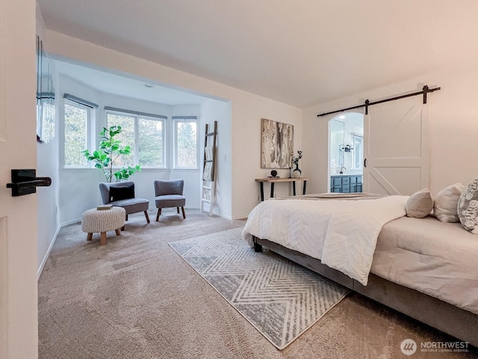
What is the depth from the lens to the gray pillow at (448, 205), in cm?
143.7
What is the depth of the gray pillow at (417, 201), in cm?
151.2
